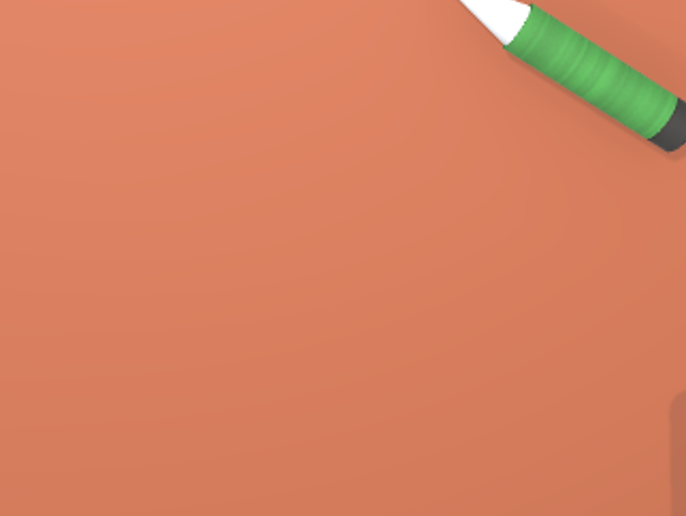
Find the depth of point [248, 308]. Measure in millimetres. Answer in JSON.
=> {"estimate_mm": 331}
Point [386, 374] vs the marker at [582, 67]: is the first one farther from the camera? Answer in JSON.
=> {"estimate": true}
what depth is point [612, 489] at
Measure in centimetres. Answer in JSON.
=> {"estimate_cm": 34.8}
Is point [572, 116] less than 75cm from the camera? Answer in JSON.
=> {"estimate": true}
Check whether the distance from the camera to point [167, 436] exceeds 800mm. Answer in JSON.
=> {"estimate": false}
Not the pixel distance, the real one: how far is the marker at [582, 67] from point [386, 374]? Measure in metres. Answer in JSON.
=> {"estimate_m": 0.117}
